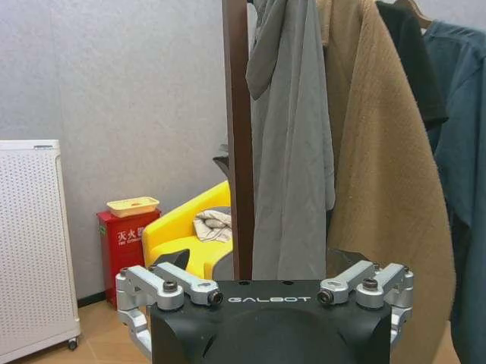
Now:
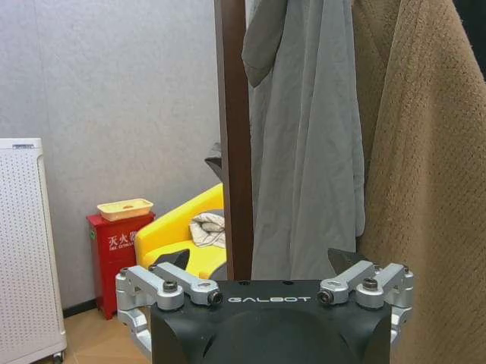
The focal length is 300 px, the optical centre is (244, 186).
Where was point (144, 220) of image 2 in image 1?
[151, 216]
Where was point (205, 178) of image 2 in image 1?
[208, 177]
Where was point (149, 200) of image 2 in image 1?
[155, 198]
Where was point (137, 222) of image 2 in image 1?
[144, 218]
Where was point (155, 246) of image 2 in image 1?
[161, 241]
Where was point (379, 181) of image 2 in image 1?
[344, 171]
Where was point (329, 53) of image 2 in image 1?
[307, 82]
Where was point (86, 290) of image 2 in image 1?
[97, 282]
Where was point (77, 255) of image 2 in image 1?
[87, 249]
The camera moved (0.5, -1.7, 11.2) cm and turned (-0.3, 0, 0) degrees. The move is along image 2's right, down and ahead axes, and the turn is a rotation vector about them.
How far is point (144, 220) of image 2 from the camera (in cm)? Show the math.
Same point in image 1: (151, 216)
Lens distortion: small
With the camera's turn undone = (151, 216) rotated by (0.3, 0, 0) degrees = (151, 214)
Parallax in x = 151 − 144 = 7 px, too small to triangulate
Depth by eye ≈ 175.0 cm
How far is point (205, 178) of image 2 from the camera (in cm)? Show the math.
Same point in image 1: (208, 177)
Lens distortion: small
With the camera's turn undone = (208, 177) rotated by (0.3, 0, 0) degrees = (208, 175)
Parallax in x = 208 − 205 = 3 px, too small to triangulate
Depth by eye ≈ 226.4 cm
